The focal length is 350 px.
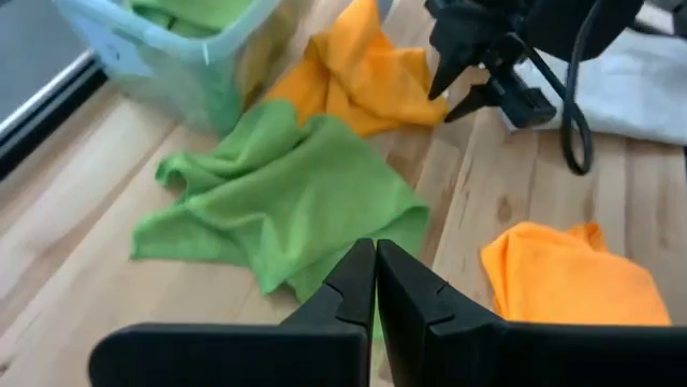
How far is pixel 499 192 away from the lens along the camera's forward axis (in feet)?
1.378

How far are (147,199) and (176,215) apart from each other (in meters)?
0.049

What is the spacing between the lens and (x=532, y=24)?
25.2 centimetres

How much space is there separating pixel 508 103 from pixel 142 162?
36.5 centimetres

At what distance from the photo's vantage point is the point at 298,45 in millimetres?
459

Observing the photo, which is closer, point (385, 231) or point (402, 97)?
point (385, 231)

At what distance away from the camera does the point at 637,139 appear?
50.9 centimetres

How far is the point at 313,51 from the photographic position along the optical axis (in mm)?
394

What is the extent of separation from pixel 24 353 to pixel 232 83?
27.5 centimetres

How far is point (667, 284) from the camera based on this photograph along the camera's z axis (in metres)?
0.410

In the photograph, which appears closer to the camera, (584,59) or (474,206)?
(584,59)

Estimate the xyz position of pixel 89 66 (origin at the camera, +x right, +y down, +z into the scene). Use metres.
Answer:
(-0.275, -0.140, 0.369)

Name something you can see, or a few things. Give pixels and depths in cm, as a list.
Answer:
- green towel (280, 199): 33.5 cm

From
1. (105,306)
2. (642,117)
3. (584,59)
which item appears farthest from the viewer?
(642,117)

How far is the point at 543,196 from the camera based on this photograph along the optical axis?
43.1 cm

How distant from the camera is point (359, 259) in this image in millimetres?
87

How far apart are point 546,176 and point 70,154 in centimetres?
54.2

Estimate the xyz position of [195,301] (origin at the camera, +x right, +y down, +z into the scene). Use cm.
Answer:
(-13.3, 9.3, 30.7)
